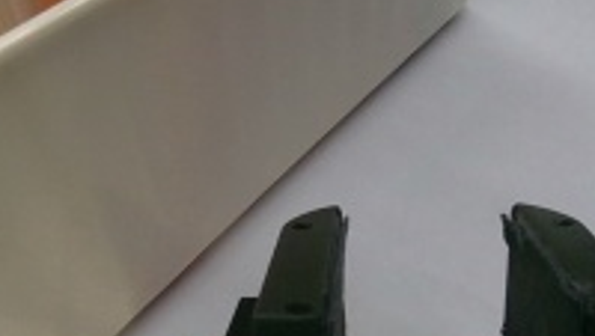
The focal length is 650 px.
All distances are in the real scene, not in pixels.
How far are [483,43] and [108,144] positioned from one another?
0.538 feet

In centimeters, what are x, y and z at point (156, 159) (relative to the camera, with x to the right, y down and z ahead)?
(-2.9, -0.2, 14.0)

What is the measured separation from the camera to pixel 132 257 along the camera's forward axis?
15.0cm

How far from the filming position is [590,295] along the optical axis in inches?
2.78

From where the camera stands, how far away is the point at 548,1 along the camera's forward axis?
0.858 ft

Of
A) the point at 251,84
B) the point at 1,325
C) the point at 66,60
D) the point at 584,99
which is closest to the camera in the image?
the point at 66,60

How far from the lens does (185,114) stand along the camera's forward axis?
0.462 ft

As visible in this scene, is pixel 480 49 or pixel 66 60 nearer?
pixel 66 60

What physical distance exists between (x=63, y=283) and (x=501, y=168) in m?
0.130

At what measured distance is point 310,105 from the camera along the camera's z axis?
0.185 metres

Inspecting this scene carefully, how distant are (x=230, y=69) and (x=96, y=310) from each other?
62 mm

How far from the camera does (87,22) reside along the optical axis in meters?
0.108

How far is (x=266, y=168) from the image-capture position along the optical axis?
0.181 m

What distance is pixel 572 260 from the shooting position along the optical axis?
79 mm

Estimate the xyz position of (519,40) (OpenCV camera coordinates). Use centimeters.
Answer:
(8.5, -4.9, 24.4)

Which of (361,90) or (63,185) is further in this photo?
(361,90)

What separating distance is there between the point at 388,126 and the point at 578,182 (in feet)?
0.208

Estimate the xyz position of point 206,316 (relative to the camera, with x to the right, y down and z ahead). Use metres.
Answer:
(-0.023, 0.039, 0.169)

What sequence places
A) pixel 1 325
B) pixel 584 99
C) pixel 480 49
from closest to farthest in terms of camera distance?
pixel 1 325, pixel 584 99, pixel 480 49

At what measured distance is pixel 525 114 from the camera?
0.706 feet

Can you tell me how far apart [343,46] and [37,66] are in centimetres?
9.7

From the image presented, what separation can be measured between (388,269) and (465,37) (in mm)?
113

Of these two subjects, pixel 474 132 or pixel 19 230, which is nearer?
pixel 19 230
